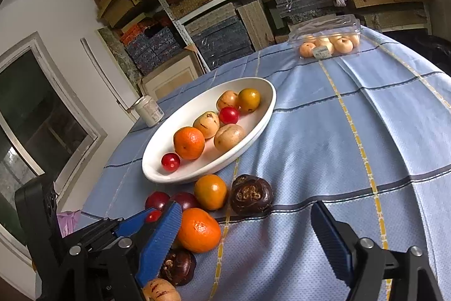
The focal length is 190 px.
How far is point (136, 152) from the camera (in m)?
0.455
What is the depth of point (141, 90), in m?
1.465
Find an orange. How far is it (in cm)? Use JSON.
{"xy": [198, 235], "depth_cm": 15.9}
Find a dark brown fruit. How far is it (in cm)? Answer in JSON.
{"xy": [251, 196], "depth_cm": 18.1}
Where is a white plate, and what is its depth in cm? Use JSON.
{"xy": [205, 103], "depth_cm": 40.2}
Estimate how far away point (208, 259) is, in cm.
17.0
